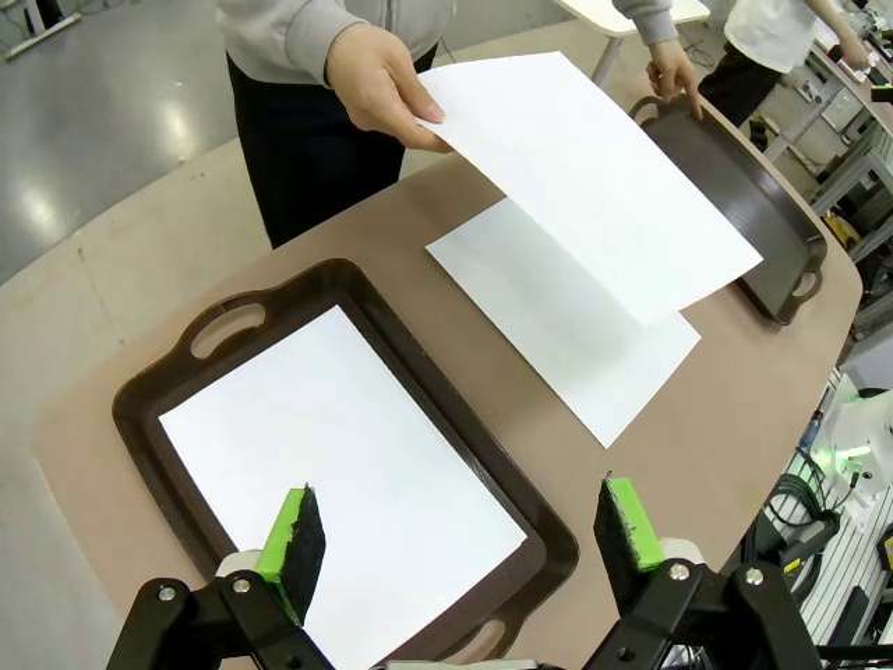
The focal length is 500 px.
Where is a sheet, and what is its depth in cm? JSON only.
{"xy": [606, 363], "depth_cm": 54.6}
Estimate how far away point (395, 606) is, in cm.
40.3
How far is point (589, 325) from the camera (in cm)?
56.0
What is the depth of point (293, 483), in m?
0.43
